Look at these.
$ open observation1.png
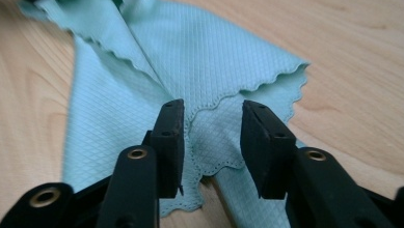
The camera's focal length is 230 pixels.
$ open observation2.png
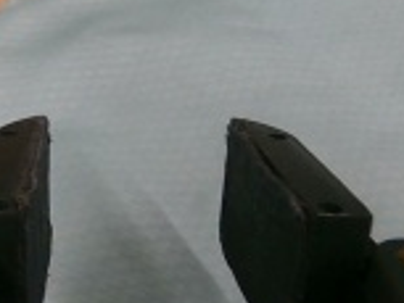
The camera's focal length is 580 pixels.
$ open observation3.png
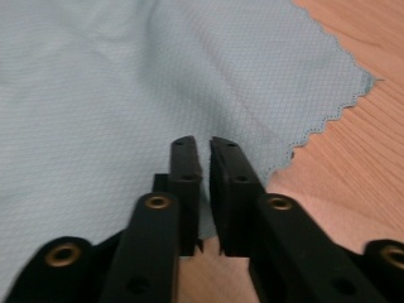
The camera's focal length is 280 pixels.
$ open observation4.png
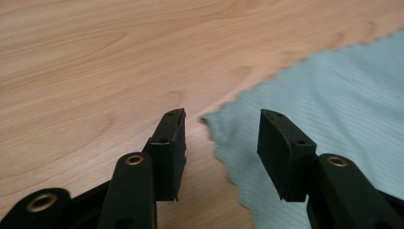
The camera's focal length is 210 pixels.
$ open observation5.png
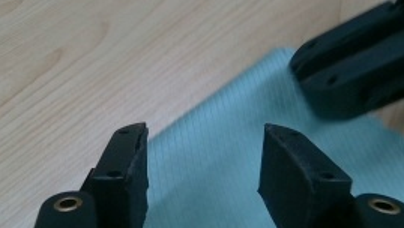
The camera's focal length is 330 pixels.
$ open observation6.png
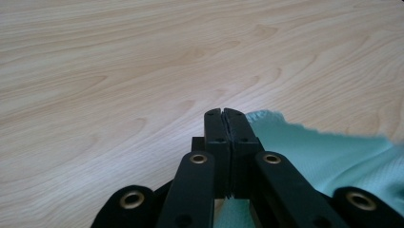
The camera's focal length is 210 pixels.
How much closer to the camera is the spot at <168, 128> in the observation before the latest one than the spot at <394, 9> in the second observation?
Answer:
2.4 cm
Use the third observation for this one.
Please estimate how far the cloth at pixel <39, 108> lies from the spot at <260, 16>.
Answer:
14.2 cm
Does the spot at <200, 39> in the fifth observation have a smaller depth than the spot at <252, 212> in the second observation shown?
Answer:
No
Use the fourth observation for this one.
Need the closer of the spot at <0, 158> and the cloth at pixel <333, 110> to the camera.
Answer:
The spot at <0, 158>
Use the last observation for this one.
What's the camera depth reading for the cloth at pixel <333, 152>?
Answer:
19.7 cm
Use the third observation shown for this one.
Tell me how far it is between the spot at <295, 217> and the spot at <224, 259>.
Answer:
5.5 cm
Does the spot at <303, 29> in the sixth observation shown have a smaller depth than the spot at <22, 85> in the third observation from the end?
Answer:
No
